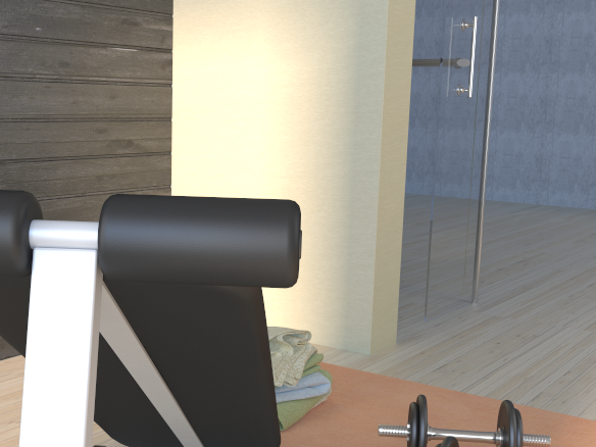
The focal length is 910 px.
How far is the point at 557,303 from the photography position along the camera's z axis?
13.1ft

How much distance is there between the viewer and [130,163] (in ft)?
10.6

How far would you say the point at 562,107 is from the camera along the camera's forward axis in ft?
25.9

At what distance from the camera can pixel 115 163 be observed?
3182 mm

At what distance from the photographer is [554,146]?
7.96m

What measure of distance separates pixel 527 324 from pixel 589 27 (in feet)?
15.8

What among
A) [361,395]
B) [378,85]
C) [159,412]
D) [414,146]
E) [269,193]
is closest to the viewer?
[159,412]

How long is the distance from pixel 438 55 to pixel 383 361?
1.54m

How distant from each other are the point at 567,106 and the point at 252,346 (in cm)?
724

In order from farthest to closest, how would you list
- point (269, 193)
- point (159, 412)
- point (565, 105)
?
point (565, 105)
point (269, 193)
point (159, 412)

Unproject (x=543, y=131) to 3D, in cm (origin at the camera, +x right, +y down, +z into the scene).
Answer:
(211, -79, 799)

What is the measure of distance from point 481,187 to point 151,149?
1.40 m

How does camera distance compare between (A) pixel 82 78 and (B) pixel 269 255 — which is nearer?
(B) pixel 269 255

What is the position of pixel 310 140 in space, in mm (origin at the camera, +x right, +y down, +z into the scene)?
(42, -282, 3106)

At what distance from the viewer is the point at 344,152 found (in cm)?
304

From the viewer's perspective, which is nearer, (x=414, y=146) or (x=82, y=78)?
(x=82, y=78)

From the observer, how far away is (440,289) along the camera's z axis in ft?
11.8

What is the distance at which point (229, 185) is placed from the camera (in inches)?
130

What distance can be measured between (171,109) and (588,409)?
5.93 feet

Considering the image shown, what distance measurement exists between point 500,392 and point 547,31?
228 inches

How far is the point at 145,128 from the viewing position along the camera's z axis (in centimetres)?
330

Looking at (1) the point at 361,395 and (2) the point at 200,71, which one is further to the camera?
(2) the point at 200,71

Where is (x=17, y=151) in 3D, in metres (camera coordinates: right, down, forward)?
(-0.88, -0.23, 2.80)
